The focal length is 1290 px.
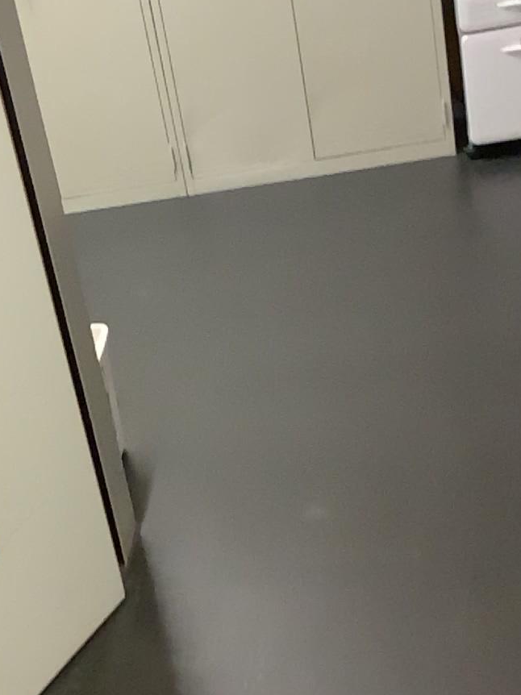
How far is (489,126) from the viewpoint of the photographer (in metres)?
4.59

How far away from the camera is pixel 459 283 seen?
367cm

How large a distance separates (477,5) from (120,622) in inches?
111

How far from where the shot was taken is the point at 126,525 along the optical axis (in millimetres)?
2708

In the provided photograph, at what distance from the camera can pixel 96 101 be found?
188 inches

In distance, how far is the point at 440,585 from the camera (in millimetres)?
2376

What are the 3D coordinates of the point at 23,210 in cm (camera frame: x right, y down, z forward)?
(-41, -24, 220)

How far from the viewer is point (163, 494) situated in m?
2.85

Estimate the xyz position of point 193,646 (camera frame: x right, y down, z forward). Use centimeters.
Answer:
(-12, 54, 232)

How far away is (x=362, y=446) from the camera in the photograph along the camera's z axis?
2894 mm

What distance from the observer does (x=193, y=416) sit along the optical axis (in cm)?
319

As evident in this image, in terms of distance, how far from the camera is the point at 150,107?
4776 mm

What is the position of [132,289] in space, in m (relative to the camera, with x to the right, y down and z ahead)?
(-0.40, -0.18, 4.05)
